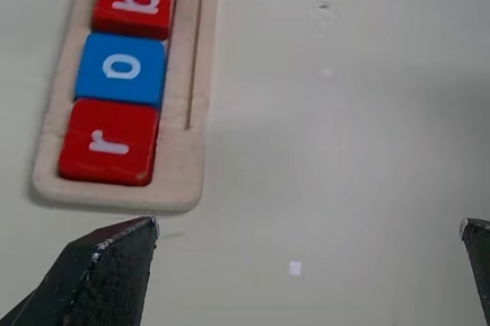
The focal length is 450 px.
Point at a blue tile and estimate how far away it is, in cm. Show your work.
Pixel: (123, 69)
Opposite edges: (80, 64), (164, 75)
Size in the image = √((164 − 80)² + (75 − 64)²) = 85 px
Real size ≈ 3.2 cm
Distance = focal length × real size ÷ size in the image = 450 × 3.2 ÷ 85 = 16.9 cm
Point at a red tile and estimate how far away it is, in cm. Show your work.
Pixel: (110, 138)
Opposite edges: (66, 137), (155, 148)
Size in the image = √((155 − 66)² + (148 − 137)²) = 90 px
Real size ≈ 3.1 cm
Distance = focal length × real size ÷ size in the image = 450 × 3.1 ÷ 90 = 15.5 cm
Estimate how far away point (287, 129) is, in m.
0.186
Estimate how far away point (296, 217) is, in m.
0.171
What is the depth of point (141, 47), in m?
0.180
